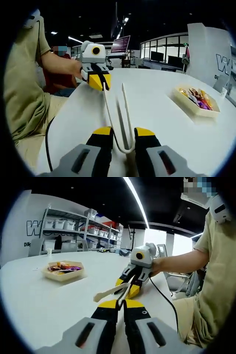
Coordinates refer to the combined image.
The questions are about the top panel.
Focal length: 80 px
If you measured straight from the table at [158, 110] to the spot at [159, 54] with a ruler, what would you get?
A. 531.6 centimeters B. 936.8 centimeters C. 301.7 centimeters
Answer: C
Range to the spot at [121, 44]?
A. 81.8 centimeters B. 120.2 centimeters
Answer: A
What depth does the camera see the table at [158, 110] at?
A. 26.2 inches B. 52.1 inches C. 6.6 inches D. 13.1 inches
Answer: C
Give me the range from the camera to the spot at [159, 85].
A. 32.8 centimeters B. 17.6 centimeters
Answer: A
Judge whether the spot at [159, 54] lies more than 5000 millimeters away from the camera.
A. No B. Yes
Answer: A
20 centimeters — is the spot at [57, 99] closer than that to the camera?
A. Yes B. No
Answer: B
